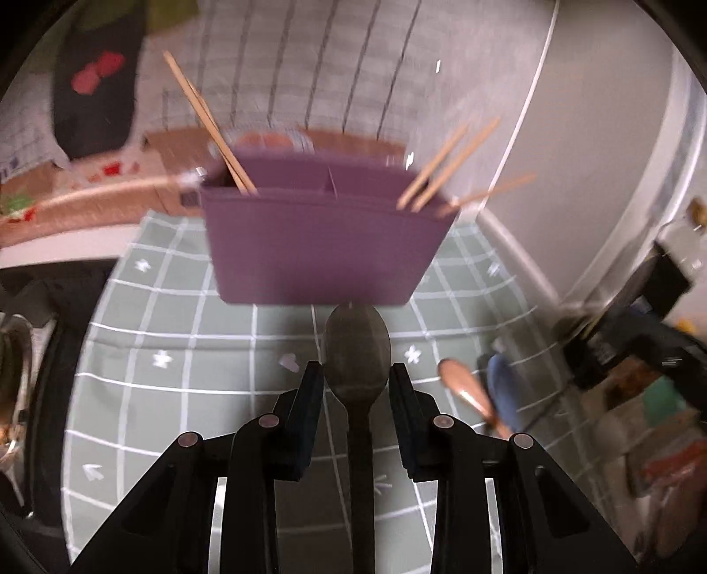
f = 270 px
1. Find the depth of pixel (203, 232). Give it in m. Round it.
Roughly 0.26 meters.
2. Farther one, the dark spoon at (358, 353) or the purple holder at (326, 239)?
My answer is the purple holder.
3. How much is the distance from the purple holder at (326, 239) to the dark spoon at (358, 353)? Give it in m. Round it.
0.09 meters
